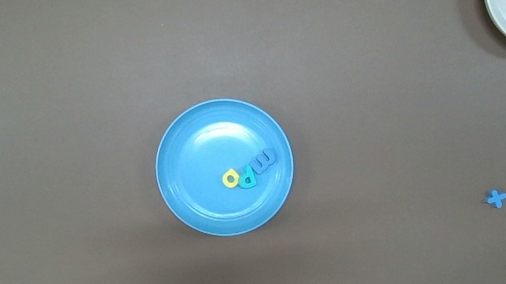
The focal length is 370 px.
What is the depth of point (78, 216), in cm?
57.1
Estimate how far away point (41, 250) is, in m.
0.578
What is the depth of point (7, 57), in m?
0.537
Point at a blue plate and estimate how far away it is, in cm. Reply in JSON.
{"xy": [224, 154], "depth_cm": 55.4}
